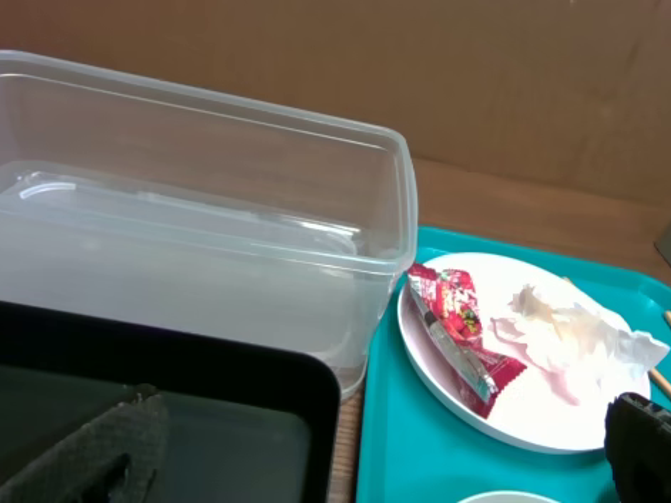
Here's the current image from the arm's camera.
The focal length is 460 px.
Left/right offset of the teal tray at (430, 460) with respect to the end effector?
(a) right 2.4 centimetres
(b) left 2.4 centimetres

a

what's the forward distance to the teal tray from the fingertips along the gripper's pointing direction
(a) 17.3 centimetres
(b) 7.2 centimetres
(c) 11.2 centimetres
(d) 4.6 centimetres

c

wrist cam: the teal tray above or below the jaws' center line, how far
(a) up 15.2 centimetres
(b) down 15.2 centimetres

b

